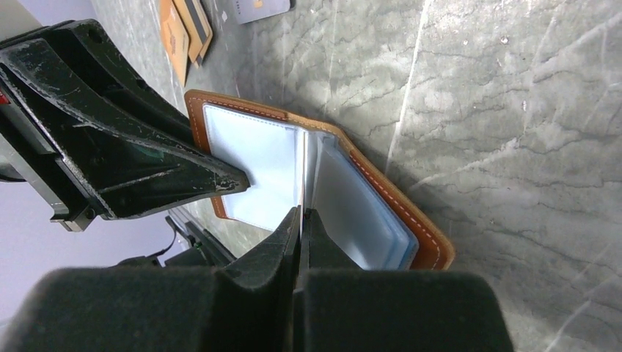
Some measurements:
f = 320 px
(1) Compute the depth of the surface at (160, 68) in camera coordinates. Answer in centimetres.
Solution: 35.3 cm.
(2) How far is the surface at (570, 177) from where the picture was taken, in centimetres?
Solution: 8.2 cm.
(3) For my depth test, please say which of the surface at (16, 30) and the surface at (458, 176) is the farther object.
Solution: The surface at (16, 30).
